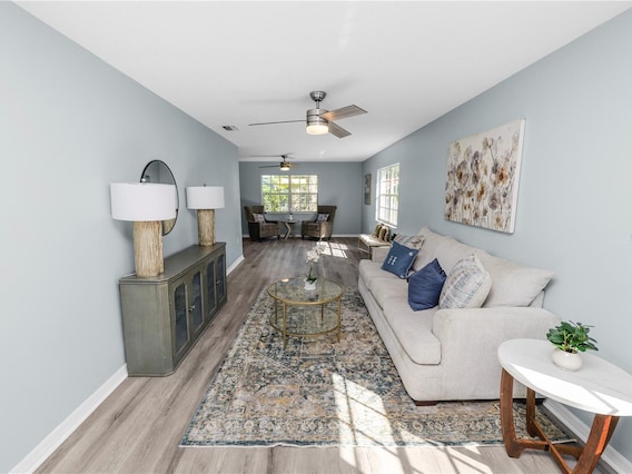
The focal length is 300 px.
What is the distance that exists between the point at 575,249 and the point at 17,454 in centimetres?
326

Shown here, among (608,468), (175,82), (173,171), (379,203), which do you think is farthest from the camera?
(379,203)

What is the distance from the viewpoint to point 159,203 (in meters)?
2.14

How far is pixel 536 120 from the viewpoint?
2.18 metres

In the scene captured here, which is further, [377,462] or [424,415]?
[424,415]

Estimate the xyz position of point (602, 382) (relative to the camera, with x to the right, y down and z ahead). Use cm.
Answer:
(126, 64, 135)

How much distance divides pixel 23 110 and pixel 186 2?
998 millimetres

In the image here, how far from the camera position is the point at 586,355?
1.58 m

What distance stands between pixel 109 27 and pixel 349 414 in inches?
107

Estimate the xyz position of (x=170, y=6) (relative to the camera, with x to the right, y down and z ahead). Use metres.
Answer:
(-0.72, -1.15, 1.50)

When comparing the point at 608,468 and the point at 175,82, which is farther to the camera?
the point at 175,82

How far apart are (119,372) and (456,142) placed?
3.76 metres

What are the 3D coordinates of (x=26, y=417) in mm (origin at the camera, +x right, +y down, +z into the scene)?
(-1495, 933, 1554)

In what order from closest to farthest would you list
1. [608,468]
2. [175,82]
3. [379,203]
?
[608,468] < [175,82] < [379,203]

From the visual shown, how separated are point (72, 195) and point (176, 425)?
1558 millimetres

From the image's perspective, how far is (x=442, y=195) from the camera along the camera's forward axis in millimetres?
3742

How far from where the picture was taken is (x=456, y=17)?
1.60 meters

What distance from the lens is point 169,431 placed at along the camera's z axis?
5.98ft

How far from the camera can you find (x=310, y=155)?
24.9 ft

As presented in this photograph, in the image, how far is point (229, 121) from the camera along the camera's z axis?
154 inches

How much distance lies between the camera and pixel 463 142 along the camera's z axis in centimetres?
313

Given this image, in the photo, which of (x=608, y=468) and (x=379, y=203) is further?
(x=379, y=203)

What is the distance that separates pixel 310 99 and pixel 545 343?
2651 mm
